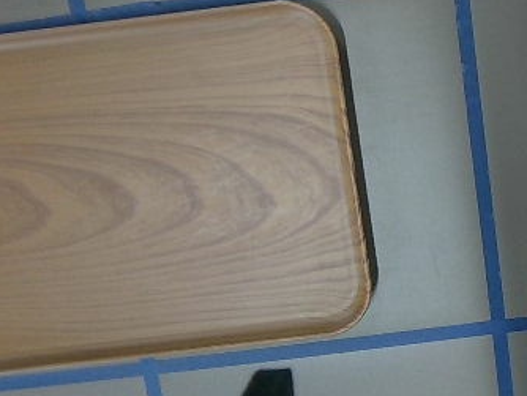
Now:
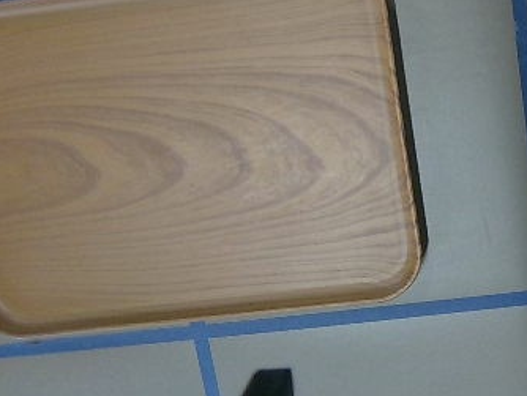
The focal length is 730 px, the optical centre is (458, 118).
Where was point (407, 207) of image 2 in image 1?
[358, 242]
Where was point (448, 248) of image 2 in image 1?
[398, 282]
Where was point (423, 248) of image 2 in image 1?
[373, 282]
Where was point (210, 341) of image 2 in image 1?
[160, 377]
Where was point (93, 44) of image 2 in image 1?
[45, 83]
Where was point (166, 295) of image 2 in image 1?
[116, 332]
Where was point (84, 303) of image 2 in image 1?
[32, 341]
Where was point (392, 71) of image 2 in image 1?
[342, 111]
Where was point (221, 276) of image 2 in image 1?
[172, 312]
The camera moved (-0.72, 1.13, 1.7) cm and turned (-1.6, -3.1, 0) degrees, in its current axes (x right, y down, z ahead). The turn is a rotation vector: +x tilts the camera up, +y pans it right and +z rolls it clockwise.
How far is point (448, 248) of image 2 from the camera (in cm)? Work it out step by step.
In image 1: (398, 282)
Lens distortion: small
Corrected for the turn = (398, 282) rotated by (1.6, 3.1, 0) degrees = (438, 260)
Parallax in y = 260 − 248 = 12 px
Pixels from centre = 260 − 118 = 142 px
Depth = (focal length × move down − pixels from centre × move ahead) ÷ parallax = (730 × 1.13 − 142 × 1.7) ÷ 12 = (824.9 − 241.4) ÷ 12 = 583.5 ÷ 12 = 48.6 cm
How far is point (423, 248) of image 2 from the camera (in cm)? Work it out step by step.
In image 1: (373, 282)
Lens distortion: small
Corrected for the turn = (373, 282) rotated by (1.6, 3.1, 0) degrees = (413, 260)
Parallax in y = 260 − 248 = 12 px
Pixels from centre = 260 − 118 = 142 px
Depth = (focal length × move down − pixels from centre × move ahead) ÷ parallax = (730 × 1.13 − 142 × 1.7) ÷ 12 = (824.9 − 241.4) ÷ 12 = 583.5 ÷ 12 = 48.6 cm
